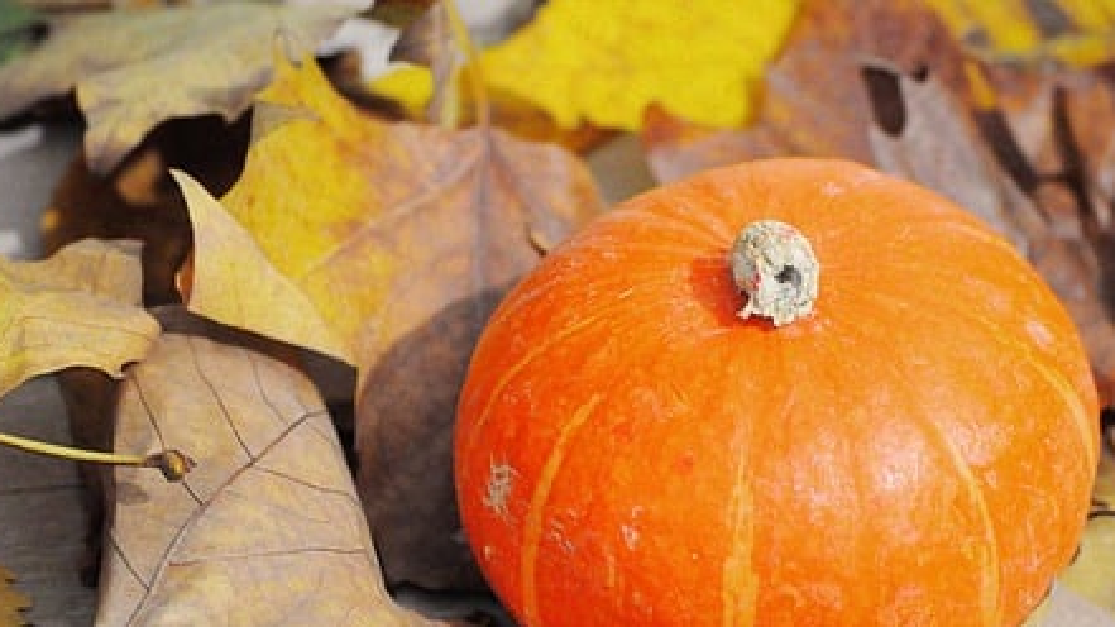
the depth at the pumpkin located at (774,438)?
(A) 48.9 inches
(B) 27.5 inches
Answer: (B)
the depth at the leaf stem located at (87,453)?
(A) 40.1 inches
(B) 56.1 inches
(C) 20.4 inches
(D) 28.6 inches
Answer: (D)
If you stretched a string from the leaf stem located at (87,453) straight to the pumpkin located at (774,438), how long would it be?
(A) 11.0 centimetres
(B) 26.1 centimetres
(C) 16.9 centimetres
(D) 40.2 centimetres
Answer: (C)
